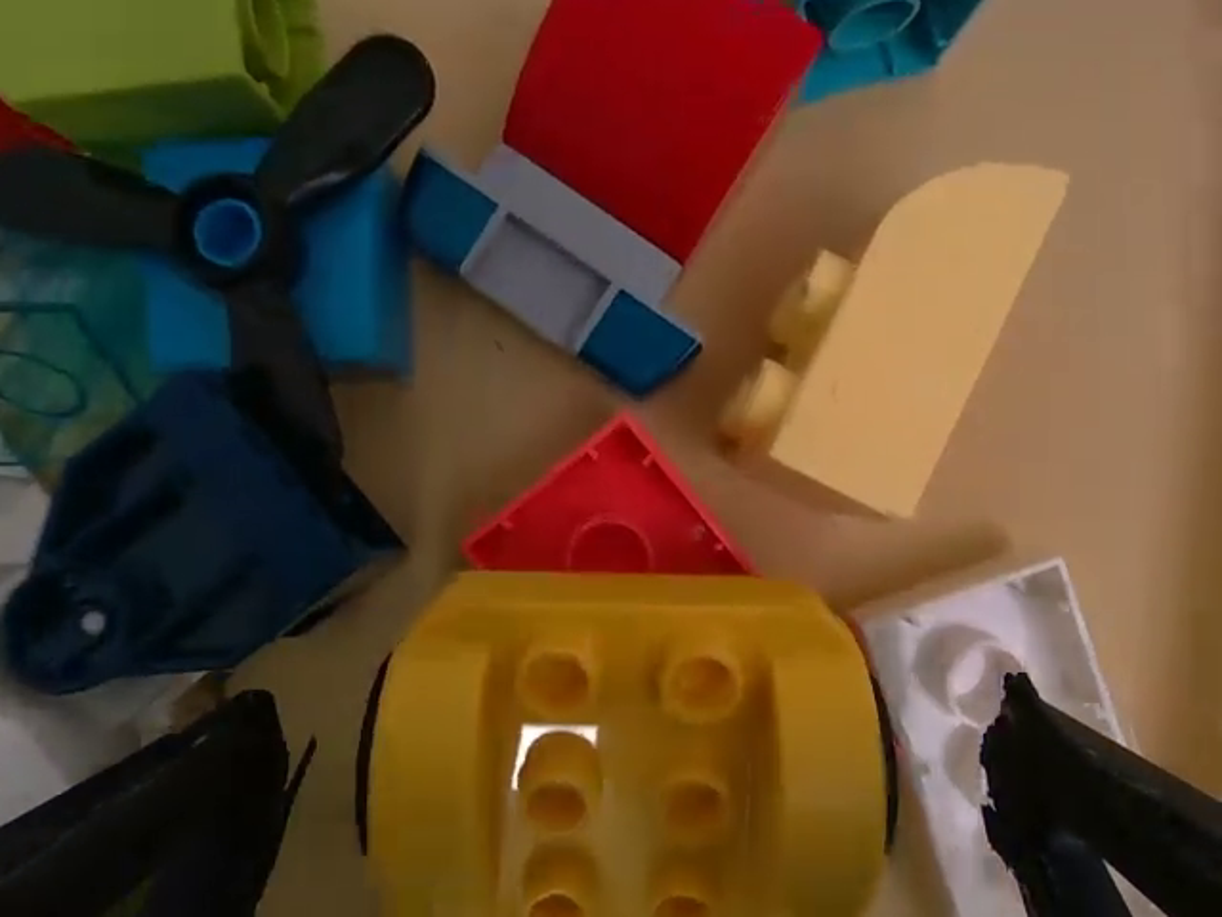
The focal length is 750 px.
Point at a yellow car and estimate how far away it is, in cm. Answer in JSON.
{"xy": [621, 640], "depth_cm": 8.7}
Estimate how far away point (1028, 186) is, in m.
0.093
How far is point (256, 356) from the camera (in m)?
0.098
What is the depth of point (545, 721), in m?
0.087
